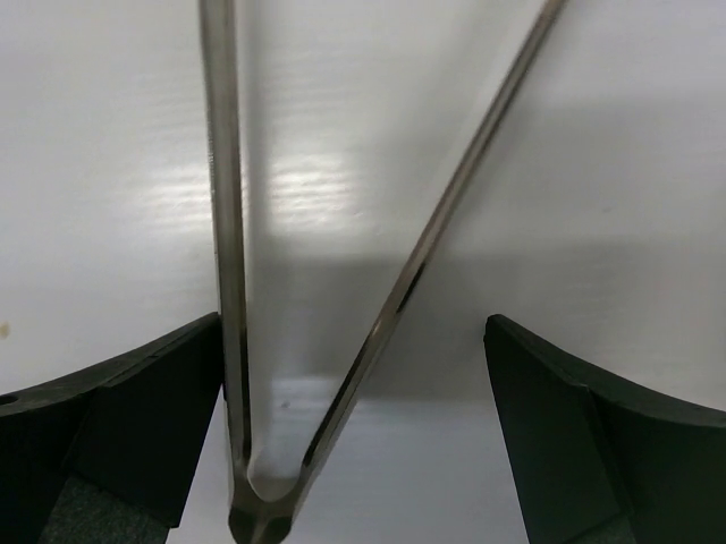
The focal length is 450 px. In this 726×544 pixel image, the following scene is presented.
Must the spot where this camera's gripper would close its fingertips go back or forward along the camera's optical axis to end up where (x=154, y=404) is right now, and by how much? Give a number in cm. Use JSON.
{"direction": "back", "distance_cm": 4.8}

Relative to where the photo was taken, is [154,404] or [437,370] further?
[437,370]

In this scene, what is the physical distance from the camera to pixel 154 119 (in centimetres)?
14.3

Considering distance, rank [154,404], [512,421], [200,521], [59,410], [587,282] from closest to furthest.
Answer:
[59,410] < [154,404] < [512,421] < [587,282] < [200,521]

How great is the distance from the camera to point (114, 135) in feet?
0.474

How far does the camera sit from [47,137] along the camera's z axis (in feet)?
0.478

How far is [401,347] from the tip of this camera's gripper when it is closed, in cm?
1.7

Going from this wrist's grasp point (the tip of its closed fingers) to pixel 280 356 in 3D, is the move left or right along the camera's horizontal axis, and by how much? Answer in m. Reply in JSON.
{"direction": "left", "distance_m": 0.026}

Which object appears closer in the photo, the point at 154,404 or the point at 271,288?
the point at 154,404

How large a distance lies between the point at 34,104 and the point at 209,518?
15.8 centimetres

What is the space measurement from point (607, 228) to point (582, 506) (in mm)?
91

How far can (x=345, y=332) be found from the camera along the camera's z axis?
0.500 feet

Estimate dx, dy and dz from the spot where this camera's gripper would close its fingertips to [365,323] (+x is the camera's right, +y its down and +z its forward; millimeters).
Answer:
(3, -1, 2)

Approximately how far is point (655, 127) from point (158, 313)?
174mm

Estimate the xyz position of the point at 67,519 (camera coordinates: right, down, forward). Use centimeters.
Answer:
(-5.2, 4.3, 7.5)

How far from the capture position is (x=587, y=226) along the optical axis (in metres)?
0.143

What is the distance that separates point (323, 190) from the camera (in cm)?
14.5

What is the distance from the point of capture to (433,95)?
0.138m

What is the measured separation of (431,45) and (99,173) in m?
0.116

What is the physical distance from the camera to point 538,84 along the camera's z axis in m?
0.136

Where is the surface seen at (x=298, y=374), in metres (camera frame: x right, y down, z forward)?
(-0.026, 0.037, 0.156)

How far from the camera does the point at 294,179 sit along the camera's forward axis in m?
0.144

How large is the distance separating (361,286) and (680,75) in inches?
4.65

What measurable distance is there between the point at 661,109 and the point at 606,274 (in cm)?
5.4

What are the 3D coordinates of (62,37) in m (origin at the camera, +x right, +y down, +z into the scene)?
(-0.099, -0.074, 0.140)

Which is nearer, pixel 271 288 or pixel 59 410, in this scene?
pixel 59 410

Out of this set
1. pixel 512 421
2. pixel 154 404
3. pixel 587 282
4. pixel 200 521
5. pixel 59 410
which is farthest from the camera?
pixel 200 521
